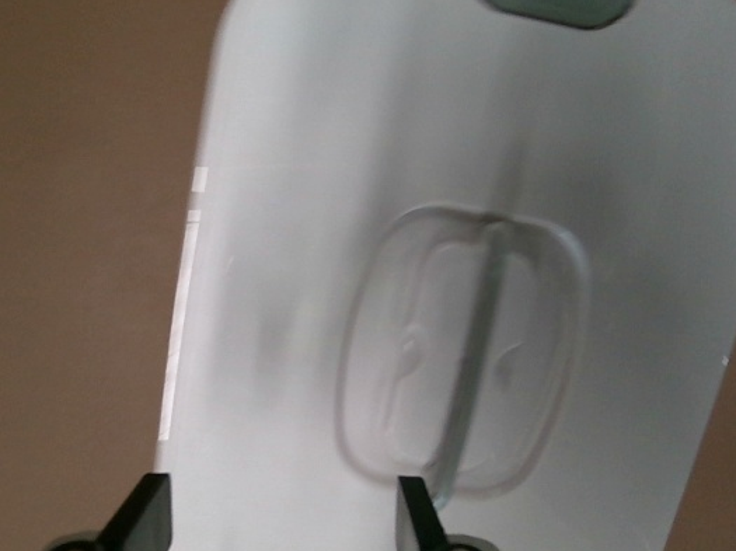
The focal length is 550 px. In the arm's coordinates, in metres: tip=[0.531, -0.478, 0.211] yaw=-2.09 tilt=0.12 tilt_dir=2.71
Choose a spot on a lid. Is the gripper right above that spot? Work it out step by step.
Lid: pixel (328, 163)
Going straight down, the gripper lands at: (292, 410)
Error right in the image ~ 0.017 m
Error up in the image ~ 0.102 m
Image right, in the arm's axes = (cos(yaw), sin(yaw)) = (cos(-2.09), sin(-2.09)) = (-0.496, -0.868)
Image up, in the arm's axes = (-sin(yaw), cos(yaw)) = (0.868, -0.496)
Move = error right * image right + error up * image up = 0.017 * (-0.496, -0.868) + 0.102 * (0.868, -0.496) = (0.080, -0.065) m
Target = tip + move = (0.531, -0.478) + (0.080, -0.065) = (0.611, -0.543) m
Length of the move = sqrt(0.080**2 + (-0.065)**2) = 0.103 m
Lined up (within 0.02 m)? 0.103 >= 0.02, so no
